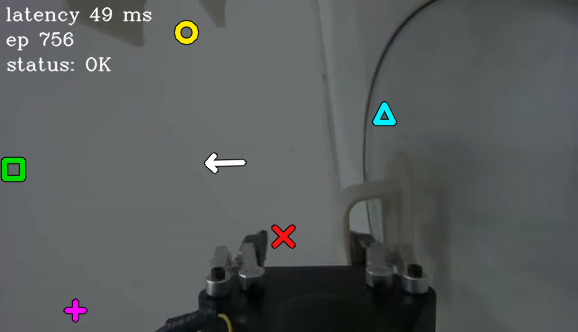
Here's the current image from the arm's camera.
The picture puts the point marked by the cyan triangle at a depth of 0.26 metres.
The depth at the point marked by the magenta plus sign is 0.50 metres.
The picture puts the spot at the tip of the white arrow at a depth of 0.48 metres.
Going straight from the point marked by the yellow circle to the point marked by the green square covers 0.34 metres.
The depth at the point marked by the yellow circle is 0.45 metres.
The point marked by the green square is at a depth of 0.45 metres.
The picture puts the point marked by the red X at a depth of 0.50 metres.
